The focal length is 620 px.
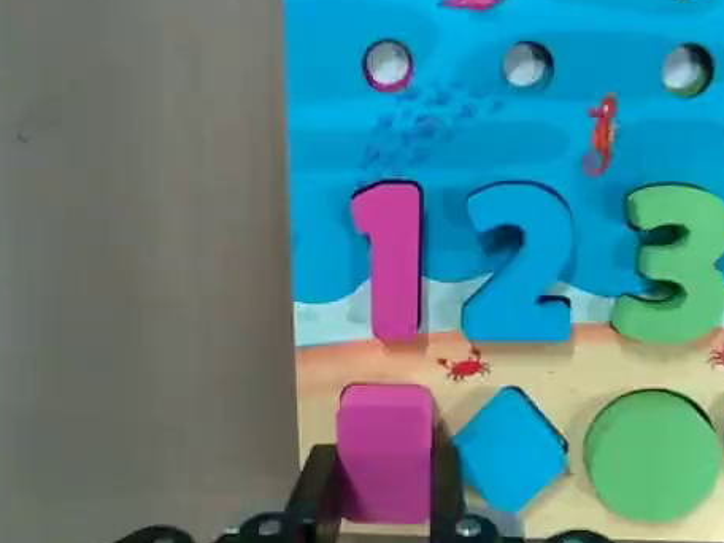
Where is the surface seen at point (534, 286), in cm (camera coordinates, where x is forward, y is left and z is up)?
(14.6, -4.2, -0.4)

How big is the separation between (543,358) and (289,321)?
0.221ft

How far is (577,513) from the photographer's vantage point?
162mm

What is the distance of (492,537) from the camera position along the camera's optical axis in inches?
4.04

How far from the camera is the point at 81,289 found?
0.172 meters

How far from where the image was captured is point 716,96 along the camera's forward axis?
137 mm

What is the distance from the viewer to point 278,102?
15.5cm

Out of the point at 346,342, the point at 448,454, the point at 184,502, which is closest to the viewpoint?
the point at 448,454

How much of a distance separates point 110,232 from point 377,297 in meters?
0.073

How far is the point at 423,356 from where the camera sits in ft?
0.521

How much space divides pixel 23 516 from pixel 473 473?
0.436ft

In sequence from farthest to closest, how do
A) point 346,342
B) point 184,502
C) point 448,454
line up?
point 184,502 > point 346,342 > point 448,454

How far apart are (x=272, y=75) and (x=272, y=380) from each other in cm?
7.9

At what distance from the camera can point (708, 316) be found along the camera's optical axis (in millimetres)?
141

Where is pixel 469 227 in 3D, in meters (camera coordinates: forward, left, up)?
(0.150, -0.027, 0.011)

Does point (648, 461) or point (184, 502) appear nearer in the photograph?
point (648, 461)

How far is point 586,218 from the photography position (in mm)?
146

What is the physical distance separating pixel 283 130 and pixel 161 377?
7.5cm

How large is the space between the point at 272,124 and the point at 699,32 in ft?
0.340

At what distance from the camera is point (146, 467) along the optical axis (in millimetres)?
180

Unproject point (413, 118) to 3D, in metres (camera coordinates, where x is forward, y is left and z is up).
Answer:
(0.147, -0.013, 0.037)

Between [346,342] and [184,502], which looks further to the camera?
[184,502]
